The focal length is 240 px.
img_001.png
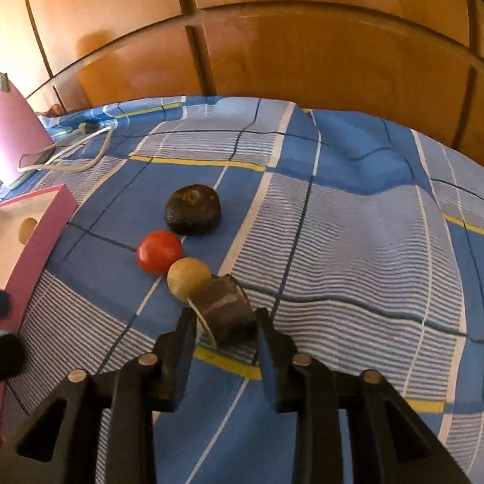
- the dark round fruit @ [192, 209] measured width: 41 mm
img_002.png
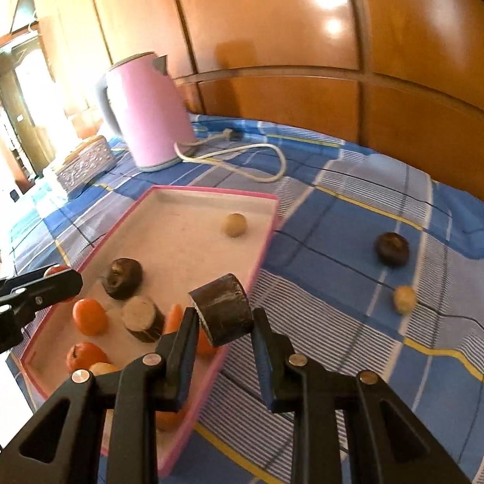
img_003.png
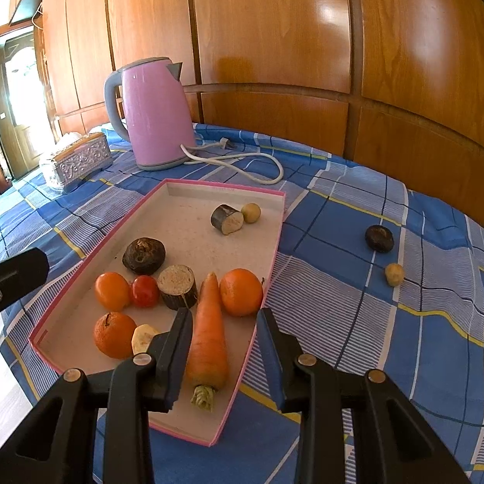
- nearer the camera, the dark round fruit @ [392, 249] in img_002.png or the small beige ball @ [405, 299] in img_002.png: the small beige ball
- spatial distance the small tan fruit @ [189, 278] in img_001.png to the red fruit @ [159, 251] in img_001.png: 29 mm
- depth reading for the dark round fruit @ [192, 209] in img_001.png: 161 mm
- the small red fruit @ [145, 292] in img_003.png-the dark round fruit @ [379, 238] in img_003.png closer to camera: the small red fruit
